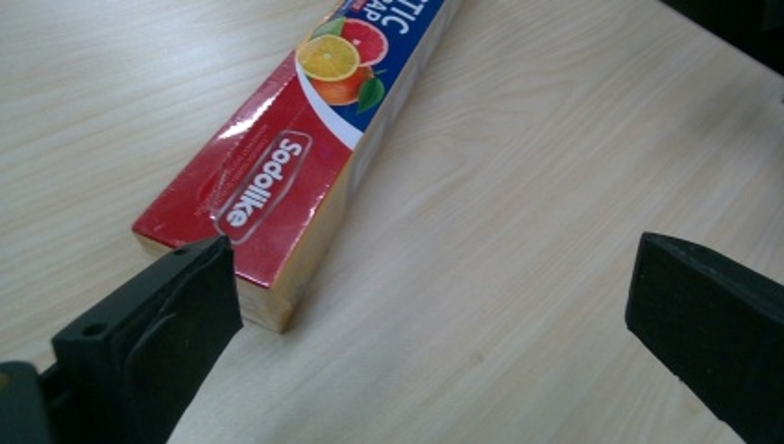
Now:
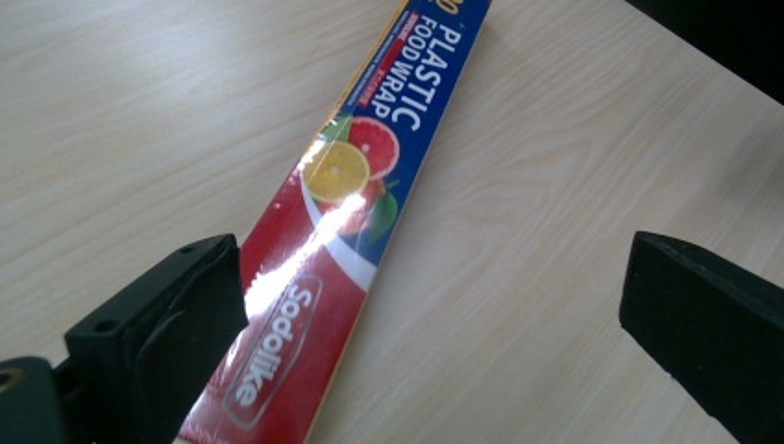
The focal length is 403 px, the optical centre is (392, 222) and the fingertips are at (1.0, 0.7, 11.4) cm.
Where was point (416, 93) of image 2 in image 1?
[406, 6]
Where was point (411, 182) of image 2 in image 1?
[398, 73]
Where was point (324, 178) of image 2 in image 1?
[317, 61]
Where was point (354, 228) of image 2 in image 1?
[343, 101]
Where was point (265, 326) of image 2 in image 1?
[256, 167]
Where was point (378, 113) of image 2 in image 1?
[368, 17]
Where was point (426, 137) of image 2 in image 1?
[413, 40]
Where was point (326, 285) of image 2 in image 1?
[315, 142]
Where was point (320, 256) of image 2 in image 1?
[311, 118]
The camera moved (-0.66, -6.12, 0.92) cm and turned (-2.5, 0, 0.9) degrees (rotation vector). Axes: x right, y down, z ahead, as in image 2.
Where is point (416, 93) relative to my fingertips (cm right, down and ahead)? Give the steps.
Same point in image 1: (406, 6)
Lens distortion: small
Corrected for the turn = (406, 6) rotated by (2.5, 0, -0.9) degrees = (403, -17)
Shift in y = -17 - 93 = -110 px
Pixels from centre = -17 - 222 = -239 px
Depth = (focal length · move down - pixels from centre · move ahead) / shift = (403 · (-6.12) - (-239) · 0.92) / (-110) = (-2466.36 - (-219.88)) / (-110) = -2246.48 / (-110) = 20.4 cm
Right of the camera = (x - centre x) · depth / focal length = (416 - 392) · 20.4 / 403 = 1.2 cm
Down from the camera = (y - centre y) · depth / focal length = (93 - 222) · 20.4 / 403 = -6.5 cm
From the fingertips = (right, down, depth) - fingertips = (1.2, -6.5, 20.4) - (1.0, 0.7, 11.4) = (0.2, -7.2, 9.0) cm
Between the fingers? no
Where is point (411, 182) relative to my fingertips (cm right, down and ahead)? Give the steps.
Same point in image 1: (398, 73)
Lens distortion: small
Corrected for the turn = (398, 73) rotated by (2.5, 0, -0.9) degrees = (396, 53)
Shift in y = 53 - 182 = -129 px
Pixels from centre = 53 - 222 = -169 px
Depth = (focal length · move down - pixels from centre · move ahead) / shift = (403 · (-6.12) - (-169) · 0.92) / (-129) = (-2466.36 - (-155.48)) / (-129) = -2310.88 / (-129) = 17.9 cm
Right of the camera = (x - centre x) · depth / focal length = (411 - 392) · 17.9 / 403 = 0.8 cm
Down from the camera = (y - centre y) · depth / focal length = (182 - 222) · 17.9 / 403 = -1.8 cm
From the fingertips = (right, down, depth) - fingertips = (0.8, -1.8, 17.9) - (1.0, 0.7, 11.4) = (-0.2, -2.5, 6.5) cm
Between the fingers? no
